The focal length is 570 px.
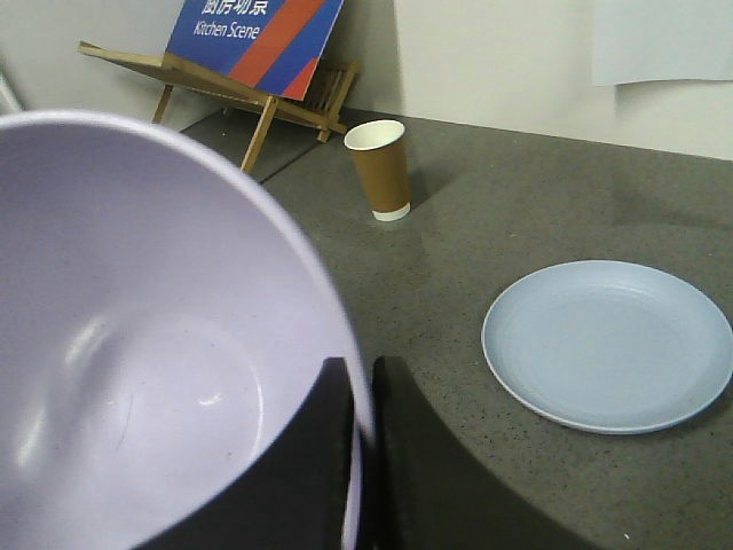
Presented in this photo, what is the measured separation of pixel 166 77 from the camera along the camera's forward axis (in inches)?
43.47

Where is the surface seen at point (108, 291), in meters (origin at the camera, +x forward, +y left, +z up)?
(0.160, 0.072, -0.010)

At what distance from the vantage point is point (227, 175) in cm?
11.6

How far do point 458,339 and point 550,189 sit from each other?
12.33 inches

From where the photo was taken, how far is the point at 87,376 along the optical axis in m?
0.160

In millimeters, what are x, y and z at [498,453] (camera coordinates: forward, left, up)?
(500, -112, -172)

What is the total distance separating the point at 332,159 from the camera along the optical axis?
41.66 inches

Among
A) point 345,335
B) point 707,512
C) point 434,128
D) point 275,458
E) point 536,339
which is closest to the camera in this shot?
point 275,458

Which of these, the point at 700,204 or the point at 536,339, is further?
the point at 700,204

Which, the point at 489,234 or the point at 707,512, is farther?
the point at 489,234

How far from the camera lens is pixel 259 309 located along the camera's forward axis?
0.153 meters

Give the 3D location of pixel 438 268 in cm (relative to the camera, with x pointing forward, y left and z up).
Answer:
(72.8, -8.8, -1.8)

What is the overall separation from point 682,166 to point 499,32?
1.102 feet

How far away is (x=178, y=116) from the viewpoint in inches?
53.99

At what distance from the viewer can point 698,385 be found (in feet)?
1.643

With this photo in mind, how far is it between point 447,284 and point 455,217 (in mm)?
151

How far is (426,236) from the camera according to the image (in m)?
0.792

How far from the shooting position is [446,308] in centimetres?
66.2

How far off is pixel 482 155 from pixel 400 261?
0.295 m

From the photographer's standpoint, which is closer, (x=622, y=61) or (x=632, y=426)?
(x=632, y=426)

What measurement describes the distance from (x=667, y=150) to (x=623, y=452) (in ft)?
1.704

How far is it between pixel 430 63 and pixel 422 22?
0.071 metres

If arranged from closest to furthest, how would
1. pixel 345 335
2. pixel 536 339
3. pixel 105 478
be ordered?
pixel 345 335, pixel 105 478, pixel 536 339
